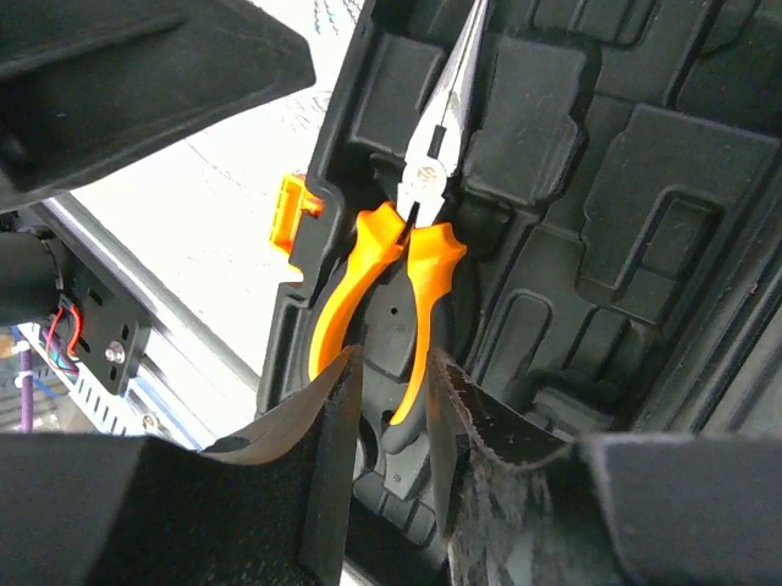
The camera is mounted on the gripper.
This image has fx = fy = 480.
**Which is nearer to the fingers' tips: the handle near (x=435, y=253) or the case near (x=615, y=204)? Return JSON.**
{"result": "handle"}

**Give the along-axis distance from the fingertip plane to the pliers near (x=392, y=228). Give it in m. Return JSON.**
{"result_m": 0.045}

**Give the straight-line distance between the small orange latch near (x=288, y=208) and the tool tip. Give it in m. Return JSON.**
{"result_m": 0.110}

